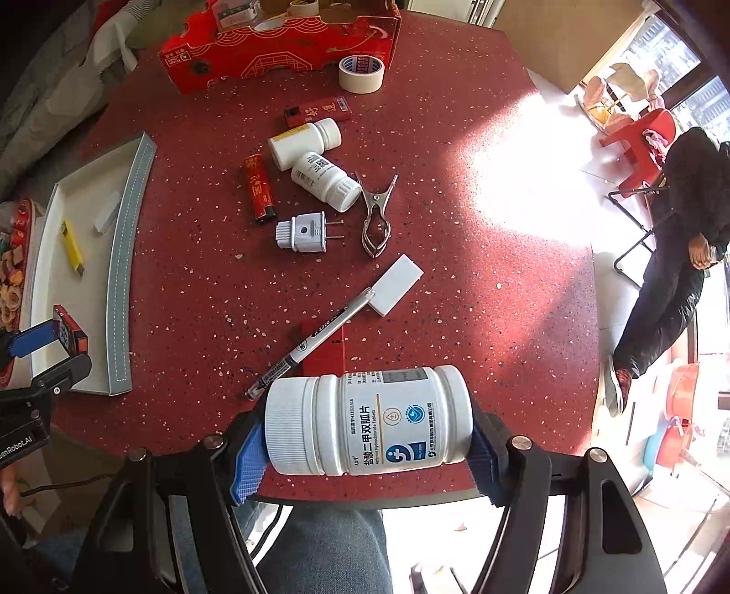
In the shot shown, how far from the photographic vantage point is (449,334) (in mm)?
242

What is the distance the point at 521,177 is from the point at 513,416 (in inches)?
10.40

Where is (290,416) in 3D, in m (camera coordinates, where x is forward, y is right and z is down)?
(0.088, -0.026, 0.035)

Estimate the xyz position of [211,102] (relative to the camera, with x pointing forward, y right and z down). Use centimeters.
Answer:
(24.4, -20.1, -27.0)

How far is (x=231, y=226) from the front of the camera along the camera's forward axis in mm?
233

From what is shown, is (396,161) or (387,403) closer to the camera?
(387,403)

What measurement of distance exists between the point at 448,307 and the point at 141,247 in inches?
12.58

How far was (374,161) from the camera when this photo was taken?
0.251 m

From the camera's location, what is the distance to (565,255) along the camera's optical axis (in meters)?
0.261

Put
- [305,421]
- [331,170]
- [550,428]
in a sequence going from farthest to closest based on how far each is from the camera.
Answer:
[550,428], [331,170], [305,421]

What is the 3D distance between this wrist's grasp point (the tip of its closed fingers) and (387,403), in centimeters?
4.1

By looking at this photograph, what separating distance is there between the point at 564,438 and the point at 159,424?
0.440m

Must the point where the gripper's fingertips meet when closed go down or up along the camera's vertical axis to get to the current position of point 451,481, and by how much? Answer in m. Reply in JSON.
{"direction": "down", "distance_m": 0.127}

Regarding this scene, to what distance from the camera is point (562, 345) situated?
0.827 ft

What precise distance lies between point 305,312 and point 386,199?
12.1 centimetres

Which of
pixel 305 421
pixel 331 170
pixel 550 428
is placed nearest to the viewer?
pixel 305 421

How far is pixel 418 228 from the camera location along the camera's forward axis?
9.74 inches

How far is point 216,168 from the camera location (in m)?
0.237

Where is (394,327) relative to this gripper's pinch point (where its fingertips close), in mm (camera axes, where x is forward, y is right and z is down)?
(109, 22, -23)

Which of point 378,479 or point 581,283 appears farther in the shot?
point 581,283

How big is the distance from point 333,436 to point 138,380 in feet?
0.844

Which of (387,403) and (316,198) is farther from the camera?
(316,198)

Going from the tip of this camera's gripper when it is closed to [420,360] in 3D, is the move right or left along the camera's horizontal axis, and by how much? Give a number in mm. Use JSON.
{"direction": "right", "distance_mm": 45}

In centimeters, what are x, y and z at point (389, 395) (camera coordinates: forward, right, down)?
(9.1, 0.7, 2.8)

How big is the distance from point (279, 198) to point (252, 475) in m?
0.234

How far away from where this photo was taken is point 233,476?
6.2 centimetres

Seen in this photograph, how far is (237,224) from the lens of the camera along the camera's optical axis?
0.234 meters
